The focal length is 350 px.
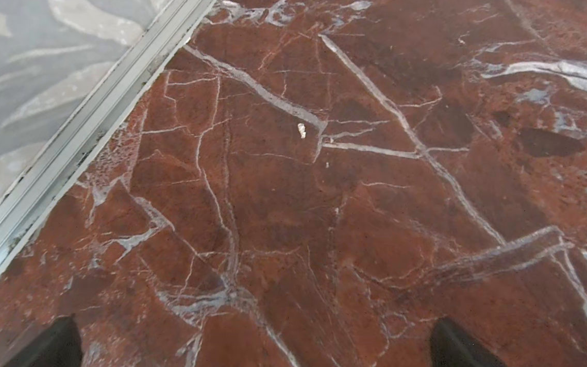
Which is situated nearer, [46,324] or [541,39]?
[46,324]

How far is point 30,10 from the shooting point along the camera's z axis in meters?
0.196

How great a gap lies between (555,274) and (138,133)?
216 mm

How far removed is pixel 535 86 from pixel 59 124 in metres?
0.316

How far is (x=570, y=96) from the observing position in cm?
19.2

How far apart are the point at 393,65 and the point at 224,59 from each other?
4.02 inches

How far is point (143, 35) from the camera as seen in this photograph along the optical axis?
0.279m

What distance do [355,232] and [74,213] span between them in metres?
0.150

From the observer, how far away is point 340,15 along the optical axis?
8.52 inches

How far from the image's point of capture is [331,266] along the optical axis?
17.1 cm

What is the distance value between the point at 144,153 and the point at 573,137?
0.224 m

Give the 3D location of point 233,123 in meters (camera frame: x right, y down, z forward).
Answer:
(-0.035, -0.033, 0.196)

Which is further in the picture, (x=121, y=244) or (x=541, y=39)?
(x=541, y=39)

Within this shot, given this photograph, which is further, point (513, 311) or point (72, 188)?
point (72, 188)

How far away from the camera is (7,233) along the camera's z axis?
22.8cm

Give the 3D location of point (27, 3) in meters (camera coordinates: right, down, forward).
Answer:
(-0.168, -0.105, 0.192)

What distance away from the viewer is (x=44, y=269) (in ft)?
0.573

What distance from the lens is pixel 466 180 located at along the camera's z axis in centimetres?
18.1

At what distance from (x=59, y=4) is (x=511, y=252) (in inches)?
11.55

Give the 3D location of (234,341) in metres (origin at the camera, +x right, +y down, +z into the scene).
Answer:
(-0.028, 0.066, 0.163)

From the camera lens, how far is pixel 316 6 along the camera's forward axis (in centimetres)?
21.9
